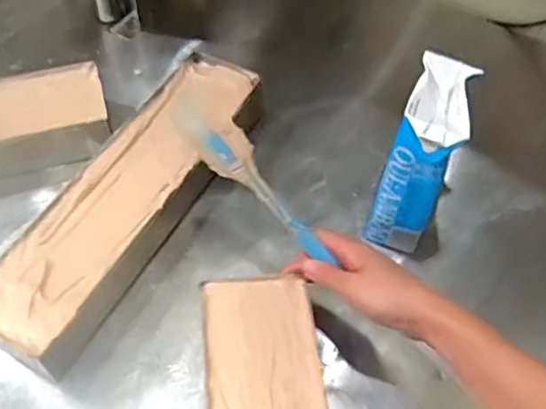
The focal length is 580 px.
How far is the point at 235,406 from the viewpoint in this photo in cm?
47.9

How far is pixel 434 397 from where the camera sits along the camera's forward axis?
23.86 inches

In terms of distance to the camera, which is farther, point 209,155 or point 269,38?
point 269,38

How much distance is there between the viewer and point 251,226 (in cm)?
64.6

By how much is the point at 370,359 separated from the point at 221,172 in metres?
0.242

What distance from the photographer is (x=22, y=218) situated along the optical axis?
25.64 inches

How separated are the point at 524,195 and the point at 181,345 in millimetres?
405

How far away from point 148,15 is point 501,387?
705mm

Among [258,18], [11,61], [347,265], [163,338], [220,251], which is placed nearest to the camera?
[347,265]

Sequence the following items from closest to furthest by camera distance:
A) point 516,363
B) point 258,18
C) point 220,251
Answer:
point 516,363
point 220,251
point 258,18

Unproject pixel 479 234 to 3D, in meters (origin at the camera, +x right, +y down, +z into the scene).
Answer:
(0.236, 0.034, 0.674)

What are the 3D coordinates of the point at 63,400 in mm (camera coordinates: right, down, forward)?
(-194, 182, 534)

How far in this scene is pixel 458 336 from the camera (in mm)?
422

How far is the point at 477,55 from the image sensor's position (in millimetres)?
890

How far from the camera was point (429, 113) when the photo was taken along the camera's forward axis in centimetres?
50.1

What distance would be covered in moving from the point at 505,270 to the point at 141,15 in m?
0.607

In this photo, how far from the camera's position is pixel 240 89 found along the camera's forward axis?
0.692 meters

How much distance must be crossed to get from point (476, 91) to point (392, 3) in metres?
0.193

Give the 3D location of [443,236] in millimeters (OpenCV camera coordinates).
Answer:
(198, 38, 685)

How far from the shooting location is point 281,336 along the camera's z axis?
51.5 centimetres

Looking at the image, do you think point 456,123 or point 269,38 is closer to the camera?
point 456,123

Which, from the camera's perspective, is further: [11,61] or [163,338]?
[11,61]

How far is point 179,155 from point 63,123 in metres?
0.151
